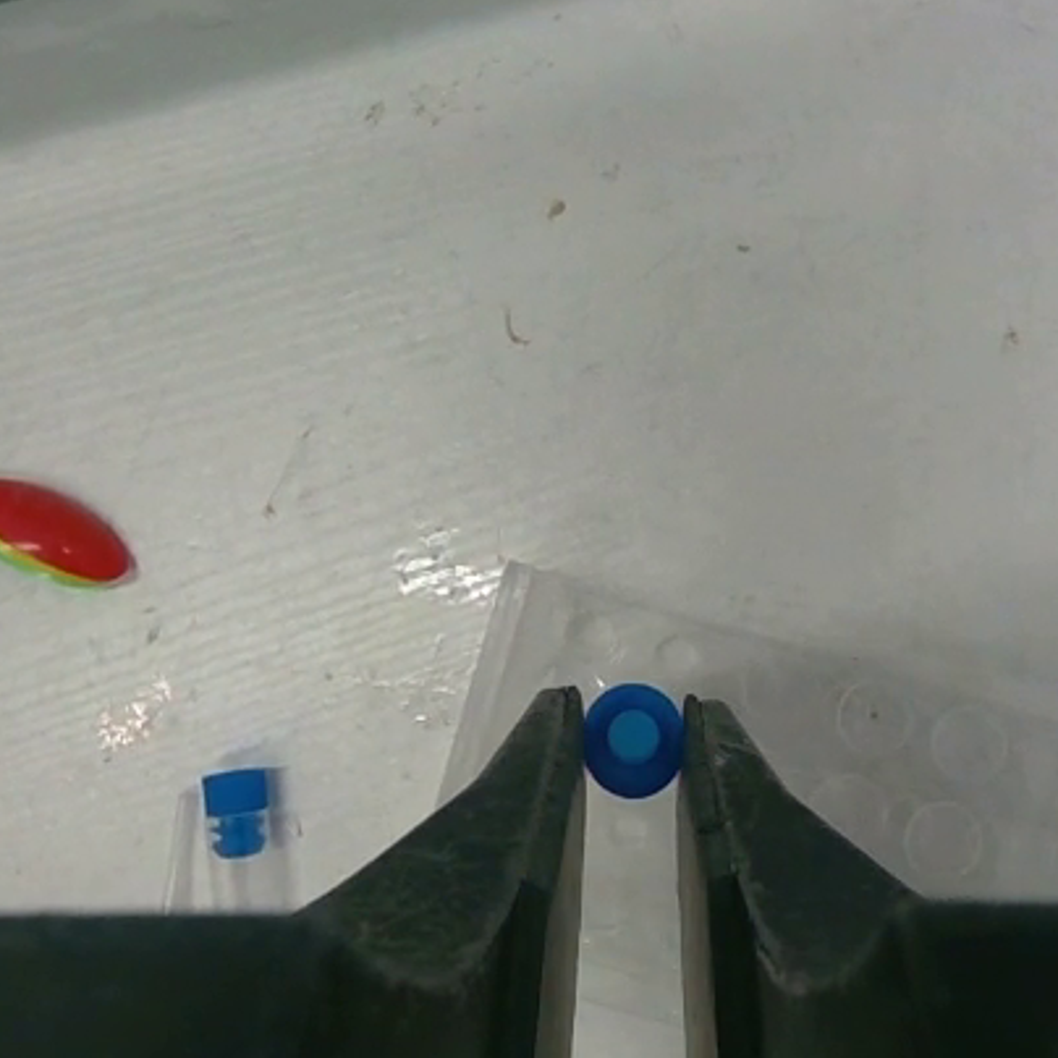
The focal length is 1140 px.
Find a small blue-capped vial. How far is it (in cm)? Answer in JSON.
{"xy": [635, 726], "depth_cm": 13.6}
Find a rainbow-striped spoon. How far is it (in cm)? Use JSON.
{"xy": [27, 522], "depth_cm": 23.2}
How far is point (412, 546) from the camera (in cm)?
24.6
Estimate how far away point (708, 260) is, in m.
0.254
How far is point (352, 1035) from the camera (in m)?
0.041
